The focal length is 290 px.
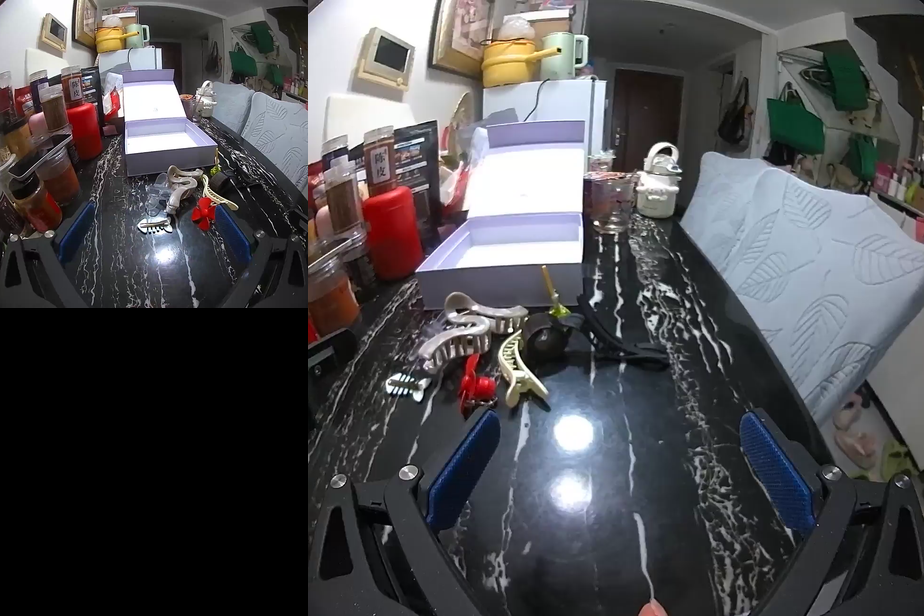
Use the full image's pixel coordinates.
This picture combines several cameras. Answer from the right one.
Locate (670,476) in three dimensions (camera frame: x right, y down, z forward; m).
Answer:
(0.039, 0.121, 0.184)

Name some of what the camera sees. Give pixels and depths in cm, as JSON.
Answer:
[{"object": "black clip", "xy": [622, 344], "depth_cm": 28.5}, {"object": "black marble table", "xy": [626, 474], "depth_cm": 18.4}]

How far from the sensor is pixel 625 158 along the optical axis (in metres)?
3.600

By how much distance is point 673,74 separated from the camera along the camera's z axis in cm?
288.1

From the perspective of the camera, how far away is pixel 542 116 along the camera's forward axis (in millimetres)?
962

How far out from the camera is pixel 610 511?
16.0cm

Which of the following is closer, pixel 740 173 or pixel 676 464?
pixel 676 464

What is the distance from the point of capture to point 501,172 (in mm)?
531

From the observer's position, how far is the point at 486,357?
27.6 cm

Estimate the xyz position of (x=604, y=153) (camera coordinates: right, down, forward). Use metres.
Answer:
(-0.043, -0.529, 0.898)

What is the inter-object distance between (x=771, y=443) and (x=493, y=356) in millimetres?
265

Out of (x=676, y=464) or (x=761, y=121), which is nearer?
(x=676, y=464)

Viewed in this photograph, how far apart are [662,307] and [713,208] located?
2.216 ft

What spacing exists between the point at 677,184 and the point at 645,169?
0.292 ft

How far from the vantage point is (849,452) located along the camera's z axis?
2.546ft

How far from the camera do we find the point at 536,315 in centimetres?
27.2

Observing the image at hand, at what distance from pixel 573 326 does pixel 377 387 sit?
225mm

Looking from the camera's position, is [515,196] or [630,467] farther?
[515,196]
